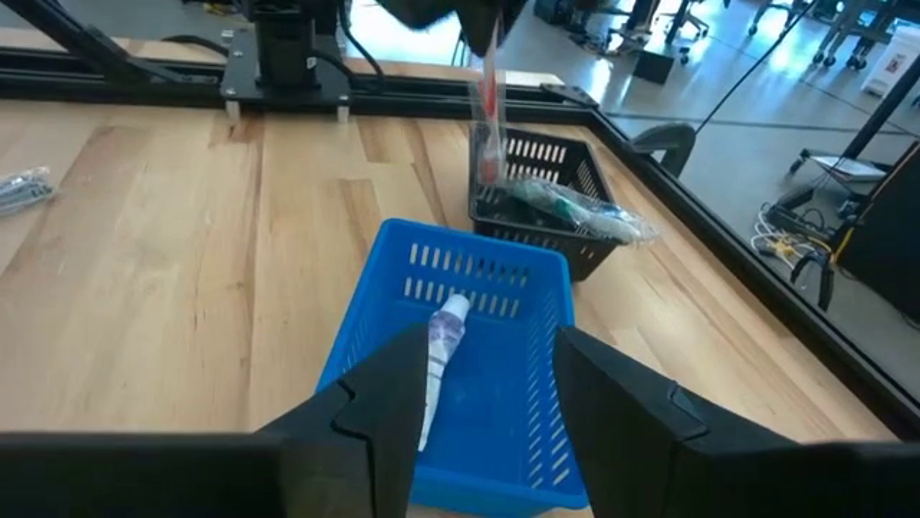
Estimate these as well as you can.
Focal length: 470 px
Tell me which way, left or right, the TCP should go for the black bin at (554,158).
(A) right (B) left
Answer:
A
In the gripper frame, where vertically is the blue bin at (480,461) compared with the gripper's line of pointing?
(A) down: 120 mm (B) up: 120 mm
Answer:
A
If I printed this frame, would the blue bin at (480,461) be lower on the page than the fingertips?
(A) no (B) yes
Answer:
B
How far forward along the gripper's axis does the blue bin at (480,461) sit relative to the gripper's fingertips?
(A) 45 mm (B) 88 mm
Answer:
B
